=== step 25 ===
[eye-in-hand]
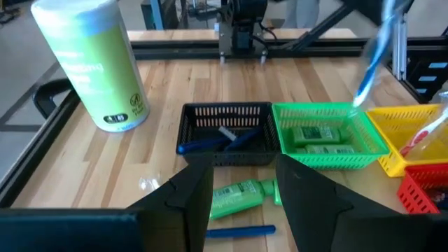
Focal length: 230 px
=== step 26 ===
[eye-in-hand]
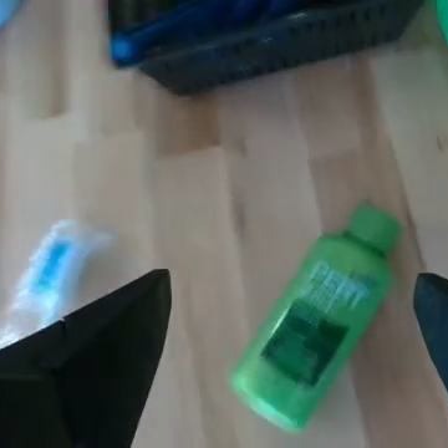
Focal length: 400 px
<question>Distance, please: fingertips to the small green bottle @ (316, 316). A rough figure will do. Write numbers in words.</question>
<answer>seventy millimetres</answer>
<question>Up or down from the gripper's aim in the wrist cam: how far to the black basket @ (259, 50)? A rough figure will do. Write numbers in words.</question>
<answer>seventy millimetres up</answer>
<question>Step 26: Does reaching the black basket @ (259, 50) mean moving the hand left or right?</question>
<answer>left</answer>
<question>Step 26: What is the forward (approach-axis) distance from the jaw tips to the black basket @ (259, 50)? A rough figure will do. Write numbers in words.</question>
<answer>one hundred twenty-one millimetres</answer>
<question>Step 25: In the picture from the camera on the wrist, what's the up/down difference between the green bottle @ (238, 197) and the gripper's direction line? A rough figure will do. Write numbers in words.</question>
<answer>one hundred thirty-eight millimetres down</answer>
